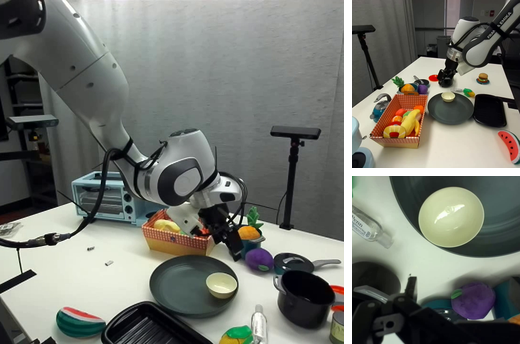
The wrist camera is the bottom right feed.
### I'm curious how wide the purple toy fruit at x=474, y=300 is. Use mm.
72

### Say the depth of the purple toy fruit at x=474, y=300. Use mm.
328

